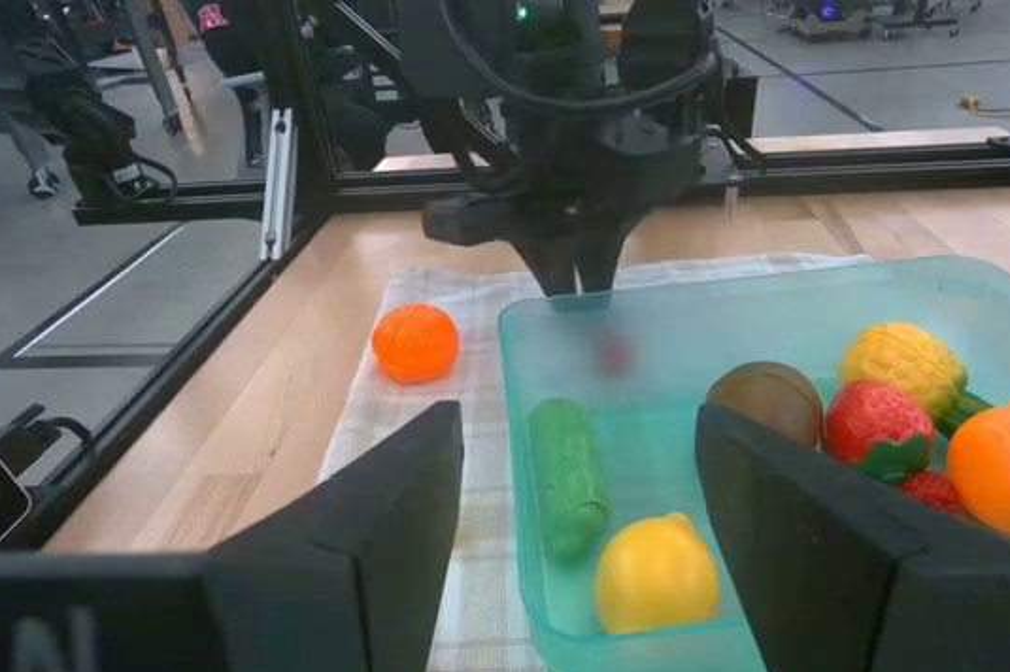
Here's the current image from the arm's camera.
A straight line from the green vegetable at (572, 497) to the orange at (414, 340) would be 0.151 m long.
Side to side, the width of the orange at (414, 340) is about 0.051 m.
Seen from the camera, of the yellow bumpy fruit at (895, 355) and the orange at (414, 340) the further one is the orange.
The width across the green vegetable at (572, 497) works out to 0.028 m.
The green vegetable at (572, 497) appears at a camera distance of 0.256 m.
